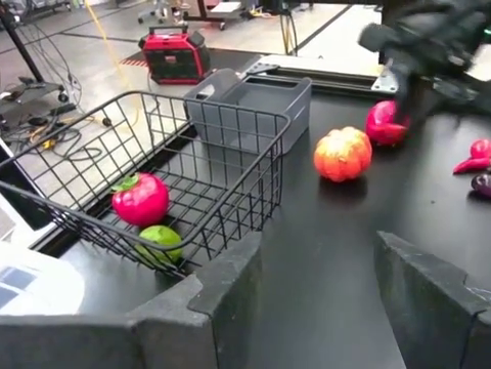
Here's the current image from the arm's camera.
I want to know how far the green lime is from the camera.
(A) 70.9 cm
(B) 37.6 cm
B

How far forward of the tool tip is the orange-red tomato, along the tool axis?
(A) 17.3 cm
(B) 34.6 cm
B

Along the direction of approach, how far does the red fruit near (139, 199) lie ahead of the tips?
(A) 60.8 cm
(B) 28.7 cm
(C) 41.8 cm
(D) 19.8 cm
B

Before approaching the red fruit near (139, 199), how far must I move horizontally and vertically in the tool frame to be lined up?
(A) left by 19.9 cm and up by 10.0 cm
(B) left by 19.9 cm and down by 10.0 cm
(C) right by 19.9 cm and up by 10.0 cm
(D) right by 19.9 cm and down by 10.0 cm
B

